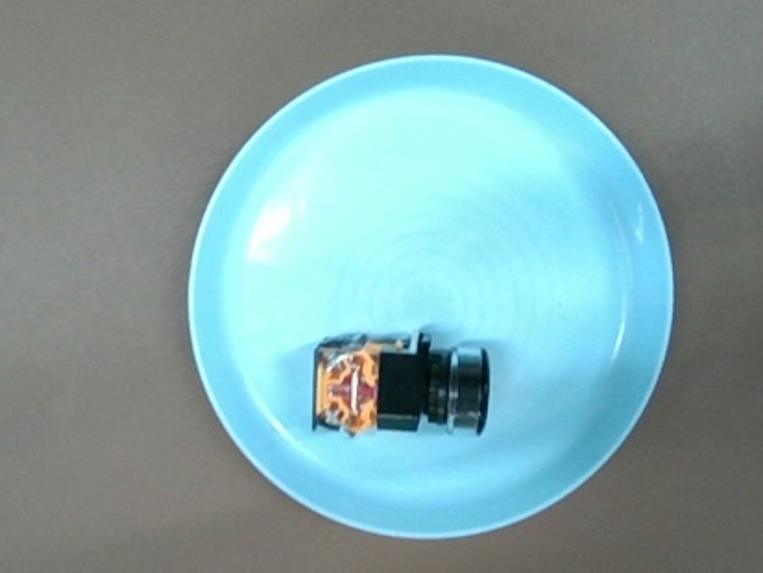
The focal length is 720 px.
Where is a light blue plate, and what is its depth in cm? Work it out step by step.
Position in the image: (446, 196)
Edges: (189, 296), (671, 296)
Size in the image = 671 - 189 = 482 px
Physical size ≈ 18.5 cm
Depth = focal length · physical size / size in the image = 720 · 18.5 / 482 = 27.6 cm
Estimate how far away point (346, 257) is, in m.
0.288
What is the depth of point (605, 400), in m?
0.291
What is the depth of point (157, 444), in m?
0.310
